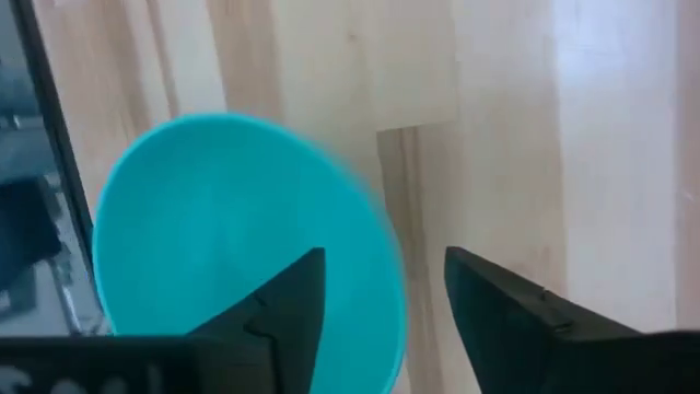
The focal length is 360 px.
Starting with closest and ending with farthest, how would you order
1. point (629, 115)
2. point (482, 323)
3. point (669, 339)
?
1. point (669, 339)
2. point (482, 323)
3. point (629, 115)

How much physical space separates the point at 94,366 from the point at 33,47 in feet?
1.05

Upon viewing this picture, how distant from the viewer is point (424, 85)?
17.7cm

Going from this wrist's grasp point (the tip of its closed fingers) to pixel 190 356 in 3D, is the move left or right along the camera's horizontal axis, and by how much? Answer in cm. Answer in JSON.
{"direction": "left", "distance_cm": 2.6}

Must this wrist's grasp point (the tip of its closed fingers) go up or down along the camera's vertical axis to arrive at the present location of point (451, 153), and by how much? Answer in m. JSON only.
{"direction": "up", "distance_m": 0.041}

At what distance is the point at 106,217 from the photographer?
16.0 cm

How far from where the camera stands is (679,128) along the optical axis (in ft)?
0.49

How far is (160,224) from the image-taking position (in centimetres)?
18.0

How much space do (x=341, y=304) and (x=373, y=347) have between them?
0.130 ft

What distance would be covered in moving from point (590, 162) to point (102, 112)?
29.7 cm

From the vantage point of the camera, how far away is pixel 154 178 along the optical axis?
164 mm

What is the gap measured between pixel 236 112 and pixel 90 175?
0.14 m

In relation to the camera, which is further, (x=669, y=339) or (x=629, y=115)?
(x=629, y=115)

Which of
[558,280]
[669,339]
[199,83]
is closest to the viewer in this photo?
[669,339]

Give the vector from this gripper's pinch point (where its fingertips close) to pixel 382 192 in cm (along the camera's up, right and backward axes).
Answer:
(2.2, 0.7, -8.5)

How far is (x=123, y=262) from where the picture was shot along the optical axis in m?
0.17

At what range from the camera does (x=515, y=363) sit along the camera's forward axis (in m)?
0.07

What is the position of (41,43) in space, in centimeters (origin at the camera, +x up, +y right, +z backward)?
(11.0, -21.9, -24.9)

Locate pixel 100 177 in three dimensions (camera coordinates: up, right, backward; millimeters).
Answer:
(15, -183, -258)

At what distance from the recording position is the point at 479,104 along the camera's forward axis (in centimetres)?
17.1

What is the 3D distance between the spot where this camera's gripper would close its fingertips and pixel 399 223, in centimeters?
8.7

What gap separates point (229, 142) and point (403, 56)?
0.10 meters

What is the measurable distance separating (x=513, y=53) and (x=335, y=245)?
0.13 m

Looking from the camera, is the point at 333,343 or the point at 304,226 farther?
the point at 304,226

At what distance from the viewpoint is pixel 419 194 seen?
0.618 ft

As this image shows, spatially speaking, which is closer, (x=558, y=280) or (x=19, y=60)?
(x=558, y=280)

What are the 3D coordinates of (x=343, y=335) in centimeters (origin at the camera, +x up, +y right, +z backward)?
(-6.8, -0.3, -17.6)
